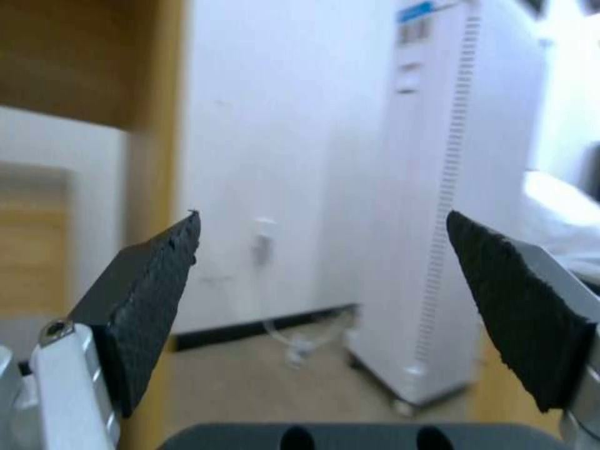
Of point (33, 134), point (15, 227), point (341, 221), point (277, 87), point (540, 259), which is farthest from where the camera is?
point (341, 221)

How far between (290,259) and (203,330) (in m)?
0.417

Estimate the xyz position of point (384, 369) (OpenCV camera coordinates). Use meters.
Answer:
(0.286, 0.372, 1.034)

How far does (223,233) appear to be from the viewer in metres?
1.139

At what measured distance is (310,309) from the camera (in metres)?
1.447

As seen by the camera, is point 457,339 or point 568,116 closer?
point 457,339

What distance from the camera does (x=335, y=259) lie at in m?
1.501

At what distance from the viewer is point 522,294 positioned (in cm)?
8.8

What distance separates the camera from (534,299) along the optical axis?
0.083 meters

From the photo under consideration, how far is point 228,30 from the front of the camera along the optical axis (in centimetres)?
104.5

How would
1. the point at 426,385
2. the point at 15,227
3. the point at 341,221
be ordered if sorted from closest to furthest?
the point at 15,227
the point at 426,385
the point at 341,221

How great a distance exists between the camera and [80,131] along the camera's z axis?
843 millimetres

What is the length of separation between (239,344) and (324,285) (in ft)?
1.538

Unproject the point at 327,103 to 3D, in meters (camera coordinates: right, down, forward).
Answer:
(0.115, -0.399, 1.334)

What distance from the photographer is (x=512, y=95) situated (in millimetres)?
972

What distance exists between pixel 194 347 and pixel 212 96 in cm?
68.6

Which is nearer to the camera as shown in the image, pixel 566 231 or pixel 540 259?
pixel 540 259

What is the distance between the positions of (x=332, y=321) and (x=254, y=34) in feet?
3.357

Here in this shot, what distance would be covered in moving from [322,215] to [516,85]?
31.48 inches

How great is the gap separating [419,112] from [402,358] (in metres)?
0.590

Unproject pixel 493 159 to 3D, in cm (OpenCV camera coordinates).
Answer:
(61.9, -15.7, 97.0)

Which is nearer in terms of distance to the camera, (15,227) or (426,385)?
(15,227)

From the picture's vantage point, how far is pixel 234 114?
43.35 inches
